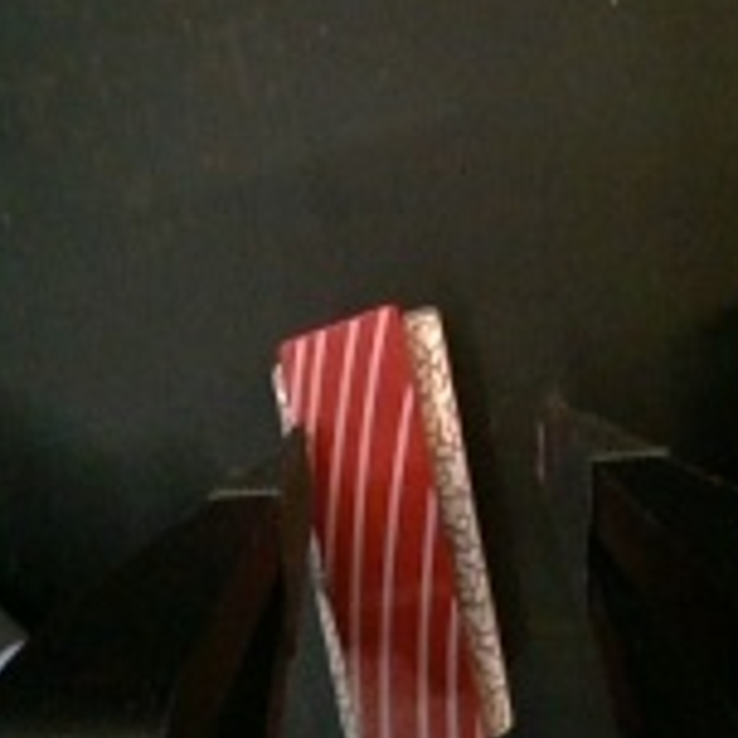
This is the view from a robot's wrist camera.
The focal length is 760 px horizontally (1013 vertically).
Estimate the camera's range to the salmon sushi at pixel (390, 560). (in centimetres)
Somewhere near 14.7 cm.
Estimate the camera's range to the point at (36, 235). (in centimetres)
Somewhere near 18.5 cm.
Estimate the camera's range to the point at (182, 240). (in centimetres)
Somewhere near 18.1 cm.
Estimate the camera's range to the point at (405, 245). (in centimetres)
Somewhere near 17.6 cm.
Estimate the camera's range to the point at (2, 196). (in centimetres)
Somewhere near 18.5 cm.
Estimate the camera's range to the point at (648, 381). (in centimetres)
Somewhere near 17.5 cm.
